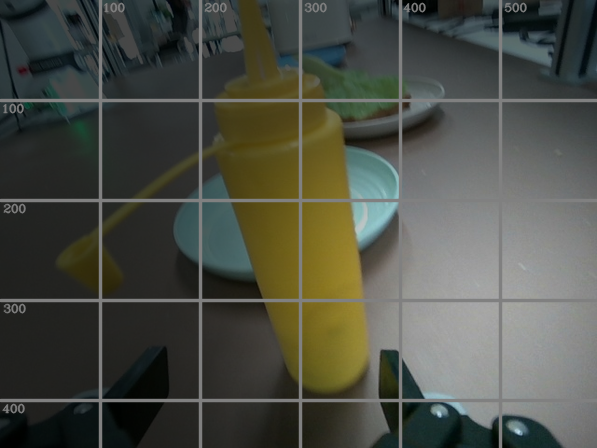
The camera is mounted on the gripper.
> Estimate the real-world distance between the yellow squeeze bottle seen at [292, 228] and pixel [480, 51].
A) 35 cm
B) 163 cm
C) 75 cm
C
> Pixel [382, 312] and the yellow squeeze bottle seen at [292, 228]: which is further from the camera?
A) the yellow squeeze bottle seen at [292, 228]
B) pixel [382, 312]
B
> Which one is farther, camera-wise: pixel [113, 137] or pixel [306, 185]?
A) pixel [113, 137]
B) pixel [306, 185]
A
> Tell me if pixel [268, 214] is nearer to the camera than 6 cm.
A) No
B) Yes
A
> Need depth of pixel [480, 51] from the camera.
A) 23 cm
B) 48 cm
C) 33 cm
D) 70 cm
D
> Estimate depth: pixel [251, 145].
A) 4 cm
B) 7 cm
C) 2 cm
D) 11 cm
D
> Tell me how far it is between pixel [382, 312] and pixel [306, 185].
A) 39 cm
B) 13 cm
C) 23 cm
B
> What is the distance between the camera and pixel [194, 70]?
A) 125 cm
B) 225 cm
A
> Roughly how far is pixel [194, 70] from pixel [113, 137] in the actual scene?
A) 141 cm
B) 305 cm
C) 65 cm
C
